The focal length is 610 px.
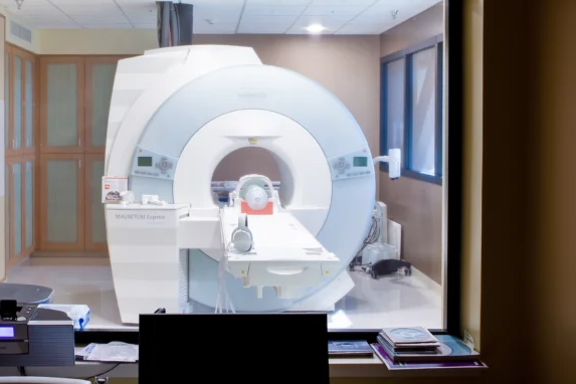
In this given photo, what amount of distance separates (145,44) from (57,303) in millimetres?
946

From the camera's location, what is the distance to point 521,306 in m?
1.86

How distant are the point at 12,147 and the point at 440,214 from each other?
148cm

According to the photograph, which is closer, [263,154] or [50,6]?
[50,6]

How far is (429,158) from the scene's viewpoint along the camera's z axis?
6.68 feet

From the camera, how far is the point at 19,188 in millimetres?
2136

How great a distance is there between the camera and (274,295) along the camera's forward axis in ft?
7.47

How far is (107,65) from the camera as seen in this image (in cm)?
210

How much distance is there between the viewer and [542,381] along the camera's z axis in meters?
1.80

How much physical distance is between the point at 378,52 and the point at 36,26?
3.85ft

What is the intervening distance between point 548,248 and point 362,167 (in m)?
0.70

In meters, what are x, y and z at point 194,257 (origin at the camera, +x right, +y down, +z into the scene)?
(-0.34, 0.24, 2.21)

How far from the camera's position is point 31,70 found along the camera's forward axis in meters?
2.06

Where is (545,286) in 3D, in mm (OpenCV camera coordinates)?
(675, 246, 1763)

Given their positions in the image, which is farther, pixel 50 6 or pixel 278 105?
pixel 278 105

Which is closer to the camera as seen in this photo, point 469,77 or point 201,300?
point 469,77

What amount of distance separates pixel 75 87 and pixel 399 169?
1197 millimetres

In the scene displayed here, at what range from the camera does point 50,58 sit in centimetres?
206

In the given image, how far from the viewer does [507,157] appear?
181 centimetres

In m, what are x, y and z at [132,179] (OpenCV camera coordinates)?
(-0.59, -0.05, 2.25)

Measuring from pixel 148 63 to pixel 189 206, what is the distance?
55 centimetres
